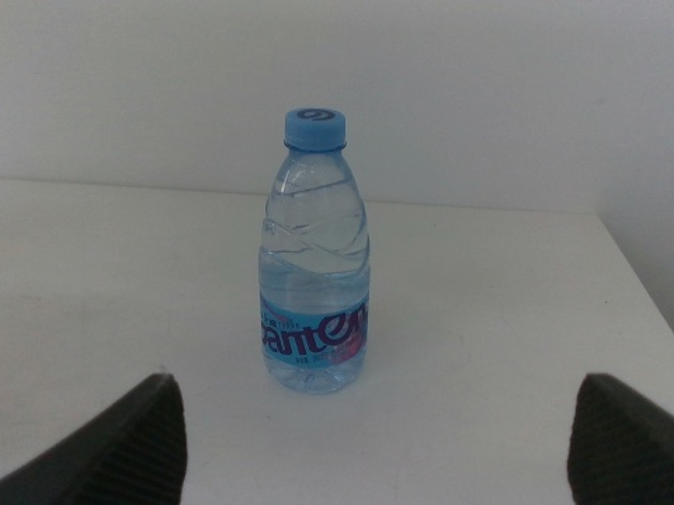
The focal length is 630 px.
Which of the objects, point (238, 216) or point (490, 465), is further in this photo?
point (238, 216)

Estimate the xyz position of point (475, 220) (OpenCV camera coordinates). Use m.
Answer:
(0.136, -0.031, 0.624)

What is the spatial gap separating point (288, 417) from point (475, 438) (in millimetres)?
106

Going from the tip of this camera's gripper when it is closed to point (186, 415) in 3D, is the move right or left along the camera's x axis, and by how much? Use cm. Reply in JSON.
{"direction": "left", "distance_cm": 9.3}

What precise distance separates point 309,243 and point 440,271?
21.6 cm

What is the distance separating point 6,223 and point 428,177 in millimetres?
396

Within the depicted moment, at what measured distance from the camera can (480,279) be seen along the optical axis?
519mm

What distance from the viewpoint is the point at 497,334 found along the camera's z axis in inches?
17.66

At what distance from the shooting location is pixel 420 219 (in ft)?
2.040

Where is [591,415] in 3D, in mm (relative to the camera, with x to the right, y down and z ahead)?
(44, 28, 109)

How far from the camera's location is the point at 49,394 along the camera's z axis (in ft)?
1.223

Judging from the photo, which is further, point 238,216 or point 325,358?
point 238,216

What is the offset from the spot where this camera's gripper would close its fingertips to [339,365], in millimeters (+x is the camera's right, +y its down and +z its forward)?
(-6, 34, 253)

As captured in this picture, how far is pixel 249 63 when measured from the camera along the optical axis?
591mm

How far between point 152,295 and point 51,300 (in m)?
0.071

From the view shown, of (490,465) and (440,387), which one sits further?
(440,387)

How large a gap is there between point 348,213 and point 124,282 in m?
0.230

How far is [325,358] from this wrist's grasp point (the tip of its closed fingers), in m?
0.248

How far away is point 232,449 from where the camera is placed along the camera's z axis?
0.341 m

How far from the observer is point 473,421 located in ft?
1.209

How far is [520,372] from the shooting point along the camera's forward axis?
0.412 m

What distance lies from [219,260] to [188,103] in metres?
0.177

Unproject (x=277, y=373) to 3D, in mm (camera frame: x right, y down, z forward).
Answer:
(-36, 73, 381)

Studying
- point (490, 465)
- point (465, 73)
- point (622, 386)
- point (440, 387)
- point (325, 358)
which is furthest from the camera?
point (465, 73)

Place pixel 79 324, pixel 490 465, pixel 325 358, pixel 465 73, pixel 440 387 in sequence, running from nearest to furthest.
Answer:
pixel 490 465
pixel 325 358
pixel 440 387
pixel 79 324
pixel 465 73

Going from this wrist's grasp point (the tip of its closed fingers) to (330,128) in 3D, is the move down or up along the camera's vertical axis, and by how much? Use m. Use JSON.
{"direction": "up", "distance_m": 0.094}

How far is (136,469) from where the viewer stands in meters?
0.095
